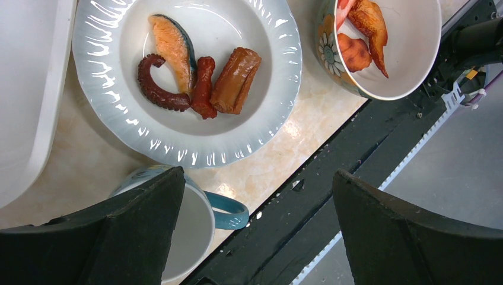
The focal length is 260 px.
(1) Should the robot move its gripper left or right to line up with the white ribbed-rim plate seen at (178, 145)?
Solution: left
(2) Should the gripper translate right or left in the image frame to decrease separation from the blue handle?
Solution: left
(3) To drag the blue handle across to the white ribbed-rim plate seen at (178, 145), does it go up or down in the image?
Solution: up
